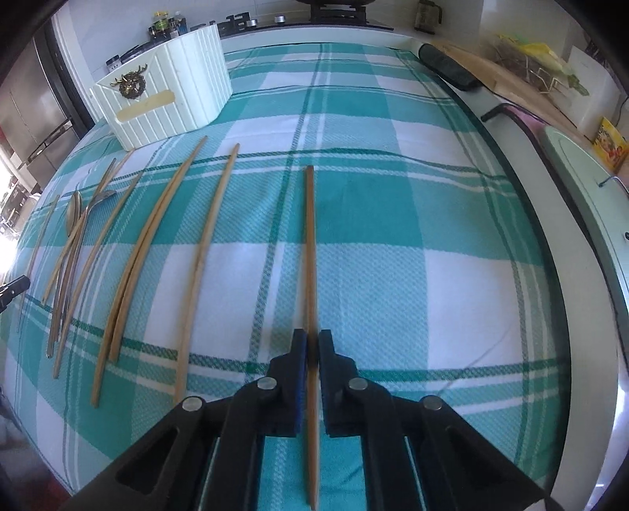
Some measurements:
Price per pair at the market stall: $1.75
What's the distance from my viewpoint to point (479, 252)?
Approx. 14.1 cm.
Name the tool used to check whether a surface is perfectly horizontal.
A spirit level
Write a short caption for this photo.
Robot gripper tidying a kitchen table
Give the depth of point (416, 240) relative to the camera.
Approx. 14.8 cm.
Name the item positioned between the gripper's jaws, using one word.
Chopstick
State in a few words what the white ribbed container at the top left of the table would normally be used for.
Holding cutlery or utensils
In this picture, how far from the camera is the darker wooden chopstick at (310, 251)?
Approx. 14.9 cm.
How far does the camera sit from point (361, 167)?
Approx. 18.0 cm.
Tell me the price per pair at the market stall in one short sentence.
The price is $1.75 per pair.
